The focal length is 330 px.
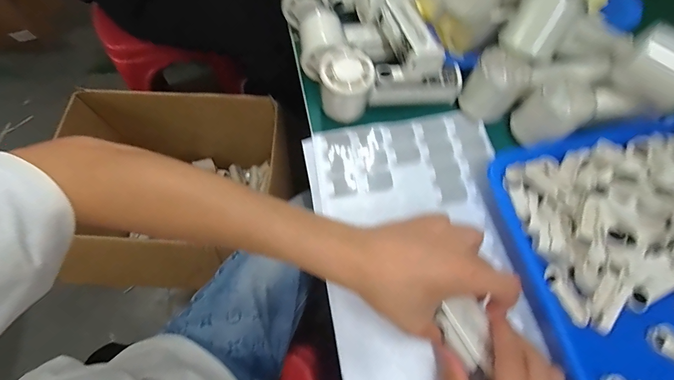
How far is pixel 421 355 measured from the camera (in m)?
0.295

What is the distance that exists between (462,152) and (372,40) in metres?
0.168

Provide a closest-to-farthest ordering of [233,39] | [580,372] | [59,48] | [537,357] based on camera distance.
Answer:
[537,357] < [580,372] < [233,39] < [59,48]

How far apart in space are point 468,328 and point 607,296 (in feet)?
0.433

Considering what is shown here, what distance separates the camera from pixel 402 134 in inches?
15.03

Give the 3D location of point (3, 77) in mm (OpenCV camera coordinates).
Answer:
(-1465, -494, 1467)

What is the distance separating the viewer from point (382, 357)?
0.301m

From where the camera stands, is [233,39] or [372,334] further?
[233,39]

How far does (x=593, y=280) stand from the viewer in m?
0.293

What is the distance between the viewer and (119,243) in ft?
2.213

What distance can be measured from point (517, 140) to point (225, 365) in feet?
1.485

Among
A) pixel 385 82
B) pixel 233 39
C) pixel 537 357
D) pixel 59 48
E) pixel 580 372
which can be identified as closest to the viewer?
pixel 537 357

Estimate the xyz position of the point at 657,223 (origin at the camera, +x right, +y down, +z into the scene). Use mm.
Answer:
(296, 31, 309)

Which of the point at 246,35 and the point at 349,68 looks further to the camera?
the point at 246,35

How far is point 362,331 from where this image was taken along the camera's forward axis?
1.013ft

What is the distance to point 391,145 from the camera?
1.237 feet

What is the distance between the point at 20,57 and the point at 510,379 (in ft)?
6.745

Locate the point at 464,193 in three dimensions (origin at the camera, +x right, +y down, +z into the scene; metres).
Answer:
(0.134, 0.004, 0.351)

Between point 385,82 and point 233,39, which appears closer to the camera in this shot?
point 385,82

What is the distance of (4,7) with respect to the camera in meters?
1.274

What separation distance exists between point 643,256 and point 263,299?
0.447 metres

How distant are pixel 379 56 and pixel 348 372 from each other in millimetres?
336

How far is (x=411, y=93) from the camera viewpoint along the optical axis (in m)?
0.375
